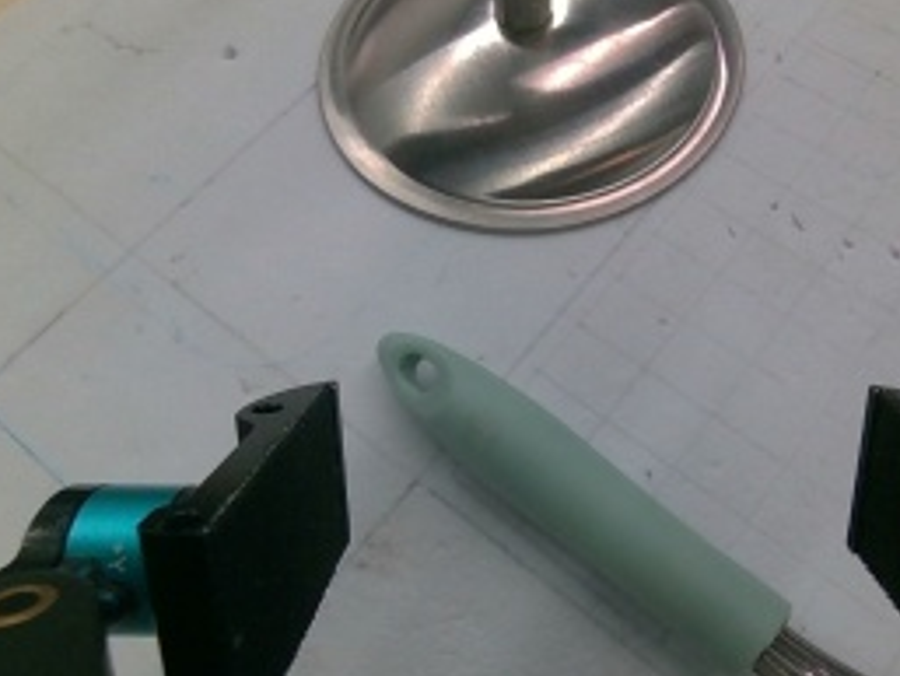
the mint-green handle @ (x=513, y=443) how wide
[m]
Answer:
The width of the mint-green handle @ (x=513, y=443) is 0.023m.
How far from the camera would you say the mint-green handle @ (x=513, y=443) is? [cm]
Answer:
The z-distance from the camera to the mint-green handle @ (x=513, y=443) is 19.2cm.
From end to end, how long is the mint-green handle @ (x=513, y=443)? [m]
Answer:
Tip to tip, the mint-green handle @ (x=513, y=443) measures about 0.126m.
